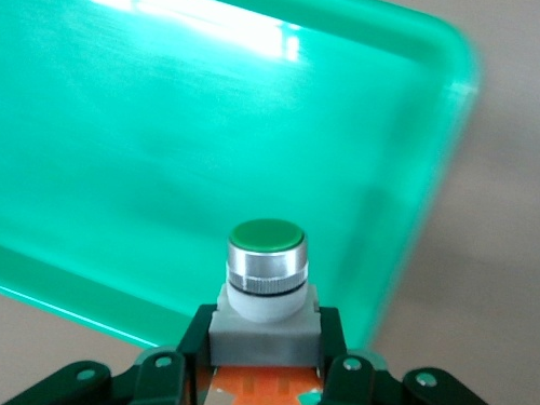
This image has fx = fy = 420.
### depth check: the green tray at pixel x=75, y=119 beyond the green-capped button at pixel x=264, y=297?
Yes.

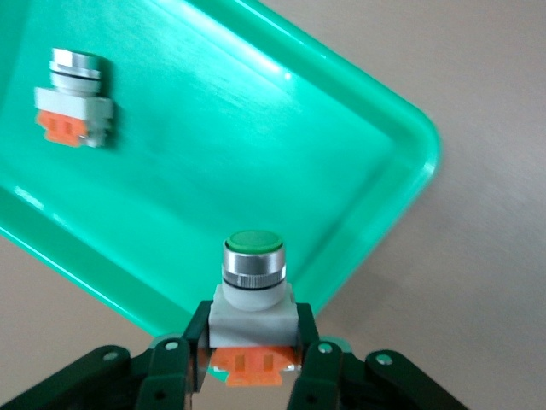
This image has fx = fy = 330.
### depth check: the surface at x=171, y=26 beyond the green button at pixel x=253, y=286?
Yes.

